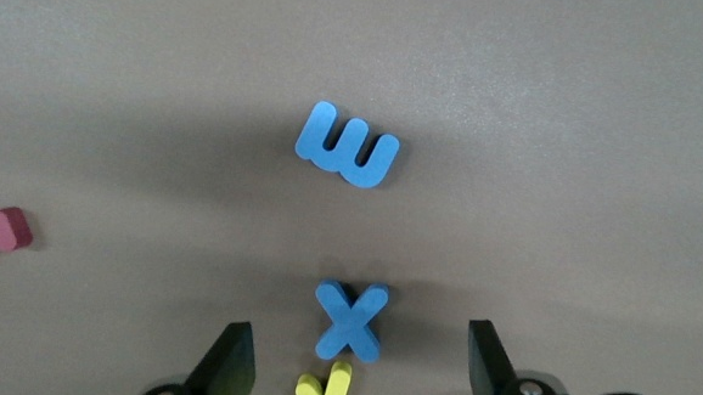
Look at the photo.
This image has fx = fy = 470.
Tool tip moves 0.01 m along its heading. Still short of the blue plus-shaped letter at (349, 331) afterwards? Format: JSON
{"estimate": true}

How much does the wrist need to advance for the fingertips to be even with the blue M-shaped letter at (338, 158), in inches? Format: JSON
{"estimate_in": 1.0}

